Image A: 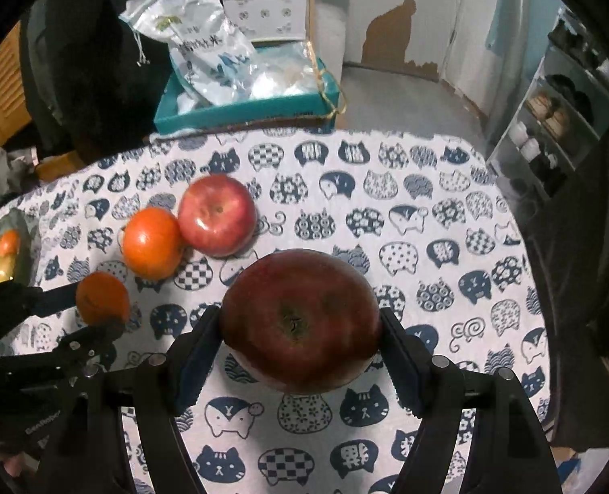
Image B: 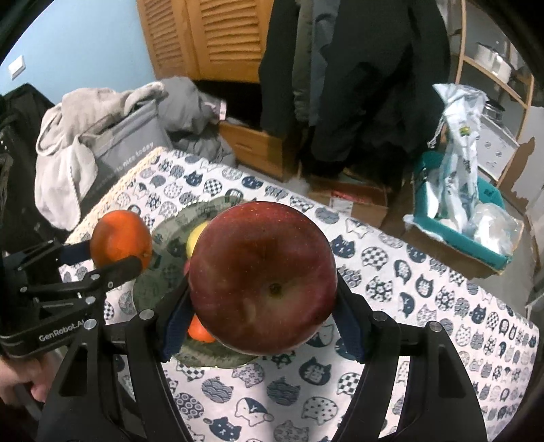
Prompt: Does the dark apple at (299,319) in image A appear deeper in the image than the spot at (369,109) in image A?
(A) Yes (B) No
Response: B

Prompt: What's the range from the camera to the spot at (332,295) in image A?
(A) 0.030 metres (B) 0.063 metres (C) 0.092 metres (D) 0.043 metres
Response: C

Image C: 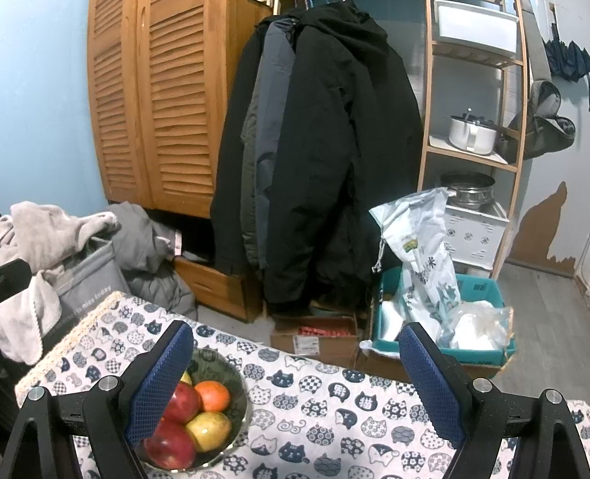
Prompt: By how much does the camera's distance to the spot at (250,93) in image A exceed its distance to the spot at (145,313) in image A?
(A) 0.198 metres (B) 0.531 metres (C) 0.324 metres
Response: A

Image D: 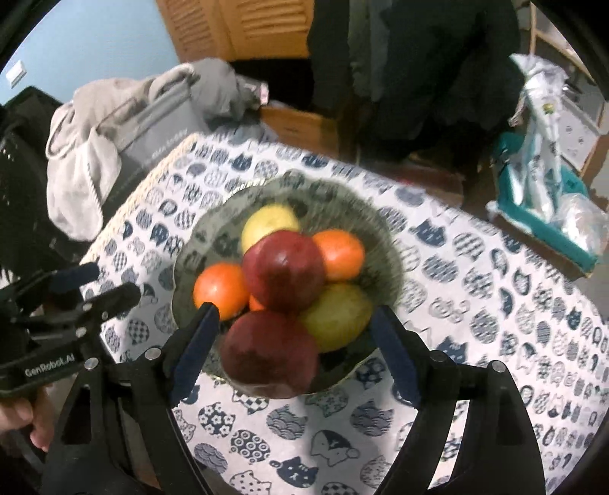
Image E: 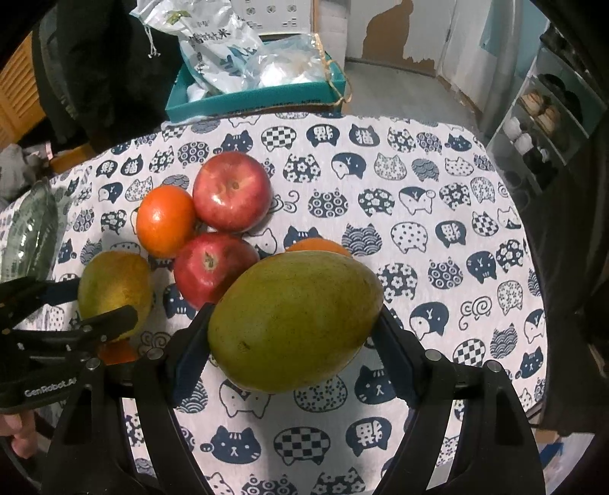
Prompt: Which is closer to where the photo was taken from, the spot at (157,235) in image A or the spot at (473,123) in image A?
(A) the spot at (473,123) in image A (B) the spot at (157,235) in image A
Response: B

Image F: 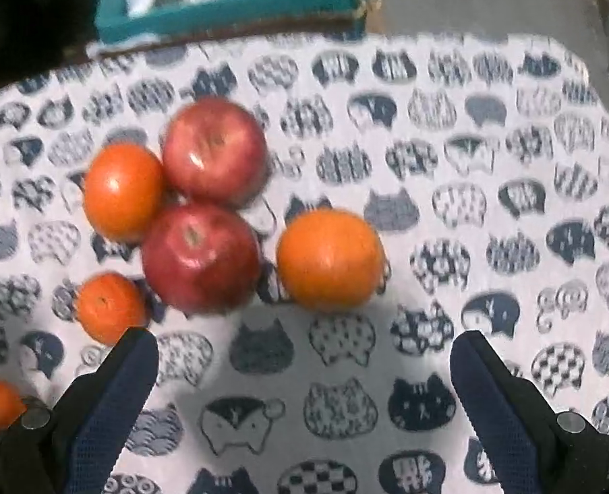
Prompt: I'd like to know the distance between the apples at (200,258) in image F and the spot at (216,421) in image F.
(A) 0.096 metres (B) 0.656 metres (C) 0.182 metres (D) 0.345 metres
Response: A

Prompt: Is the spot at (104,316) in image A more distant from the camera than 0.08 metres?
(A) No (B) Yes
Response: B

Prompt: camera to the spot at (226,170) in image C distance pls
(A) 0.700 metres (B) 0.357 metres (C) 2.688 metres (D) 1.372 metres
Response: A

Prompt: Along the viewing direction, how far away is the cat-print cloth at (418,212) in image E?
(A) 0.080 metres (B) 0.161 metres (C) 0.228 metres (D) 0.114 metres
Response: C

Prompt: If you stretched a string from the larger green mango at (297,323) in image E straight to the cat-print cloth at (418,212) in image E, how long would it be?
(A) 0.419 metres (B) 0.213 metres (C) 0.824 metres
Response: B

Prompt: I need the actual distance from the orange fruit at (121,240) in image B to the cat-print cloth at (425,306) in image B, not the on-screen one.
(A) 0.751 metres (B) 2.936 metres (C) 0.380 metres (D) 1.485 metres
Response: C

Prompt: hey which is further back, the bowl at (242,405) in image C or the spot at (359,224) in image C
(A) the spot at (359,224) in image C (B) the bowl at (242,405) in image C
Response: A

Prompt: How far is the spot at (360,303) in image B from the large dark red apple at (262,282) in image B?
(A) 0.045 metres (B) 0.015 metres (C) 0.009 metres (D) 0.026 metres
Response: A

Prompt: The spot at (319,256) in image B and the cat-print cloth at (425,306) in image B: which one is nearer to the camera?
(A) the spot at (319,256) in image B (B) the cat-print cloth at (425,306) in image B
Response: A

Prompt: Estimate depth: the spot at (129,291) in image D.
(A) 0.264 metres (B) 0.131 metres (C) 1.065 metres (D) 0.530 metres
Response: B

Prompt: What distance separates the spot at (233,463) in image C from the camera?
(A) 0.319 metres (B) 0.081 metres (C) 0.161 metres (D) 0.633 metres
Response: A

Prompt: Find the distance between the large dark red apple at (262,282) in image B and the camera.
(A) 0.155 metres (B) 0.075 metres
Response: B

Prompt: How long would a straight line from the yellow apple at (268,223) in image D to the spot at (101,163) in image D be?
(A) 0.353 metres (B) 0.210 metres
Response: A

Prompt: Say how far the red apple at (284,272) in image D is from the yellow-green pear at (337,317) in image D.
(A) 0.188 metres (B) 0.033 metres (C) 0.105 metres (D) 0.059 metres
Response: D

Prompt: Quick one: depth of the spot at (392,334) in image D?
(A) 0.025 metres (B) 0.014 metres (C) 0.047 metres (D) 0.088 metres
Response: D

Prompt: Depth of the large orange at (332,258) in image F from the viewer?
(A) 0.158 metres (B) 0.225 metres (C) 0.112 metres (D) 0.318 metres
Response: B

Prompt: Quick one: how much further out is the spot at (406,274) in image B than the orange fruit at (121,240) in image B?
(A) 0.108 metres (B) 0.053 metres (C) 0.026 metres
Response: A

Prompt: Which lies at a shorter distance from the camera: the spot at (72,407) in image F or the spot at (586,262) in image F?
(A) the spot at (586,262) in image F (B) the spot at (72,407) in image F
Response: B

